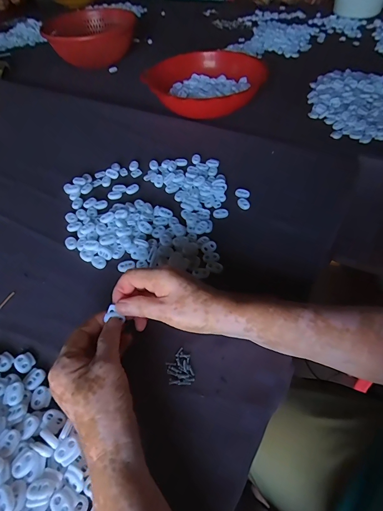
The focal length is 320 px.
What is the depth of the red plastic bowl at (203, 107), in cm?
67.7
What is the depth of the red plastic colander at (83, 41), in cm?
87.5
